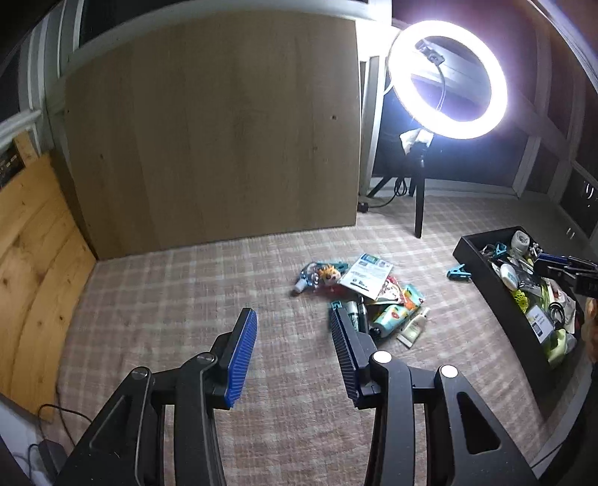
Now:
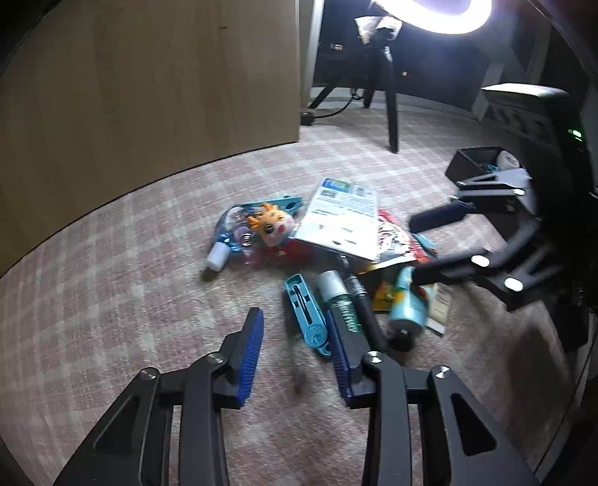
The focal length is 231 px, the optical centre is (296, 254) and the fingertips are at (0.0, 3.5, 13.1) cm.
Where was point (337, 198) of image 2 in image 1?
[366, 267]
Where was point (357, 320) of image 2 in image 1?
[359, 325]
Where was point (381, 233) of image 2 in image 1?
[384, 288]
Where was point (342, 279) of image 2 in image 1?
[357, 305]
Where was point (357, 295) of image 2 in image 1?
[361, 313]
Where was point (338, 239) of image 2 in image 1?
[360, 287]
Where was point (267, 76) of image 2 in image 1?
[339, 183]
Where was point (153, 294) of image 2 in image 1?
[262, 296]
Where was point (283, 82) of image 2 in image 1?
[349, 187]
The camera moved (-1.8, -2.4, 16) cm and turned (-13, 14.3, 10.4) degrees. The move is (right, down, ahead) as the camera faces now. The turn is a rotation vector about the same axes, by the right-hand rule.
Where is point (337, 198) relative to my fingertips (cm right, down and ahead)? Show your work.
In image 1: (366, 267)
Lens distortion: too large to triangulate
Depth by eye ≈ 18.1 cm
Right of the camera = (x − centre x) × depth / focal length = (337 − 296) × 18.1 / 231 = 3.2 cm
Down from the camera = (y − centre y) × depth / focal length = (198 − 254) × 18.1 / 231 = -4.4 cm
Offset = (right, down, depth) − fingertips = (3.2, -4.4, 18.1) − (0.0, 3.5, 13.1) = (3.2, -7.9, 5.0) cm
If I closed now, would that point be between the fingertips? no
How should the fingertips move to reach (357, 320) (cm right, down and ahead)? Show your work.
In image 1: (359, 325)
Lens distortion: too large to triangulate
Depth by eye ≈ 12.9 cm
Right of the camera ≈ 3.5 cm
Down from the camera ≈ 3.9 cm
Offset = (right, down, depth) − fingertips = (3.5, 3.9, 12.9) − (0.0, 3.5, 13.1) = (3.5, 0.4, -0.2) cm
If I closed now, would that point be between the fingertips? maybe
